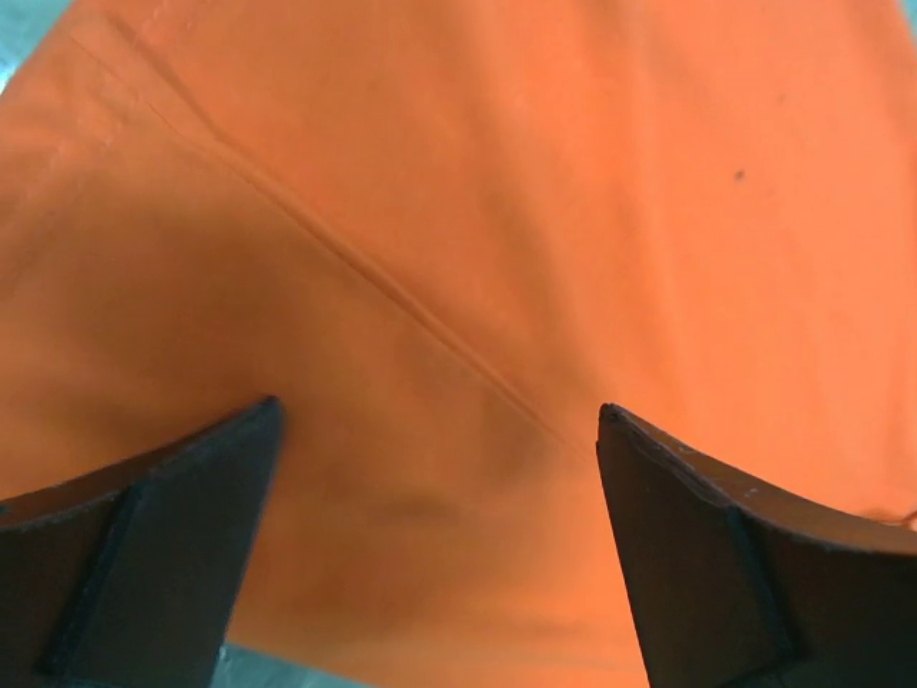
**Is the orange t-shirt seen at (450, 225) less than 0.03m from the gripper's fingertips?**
No.

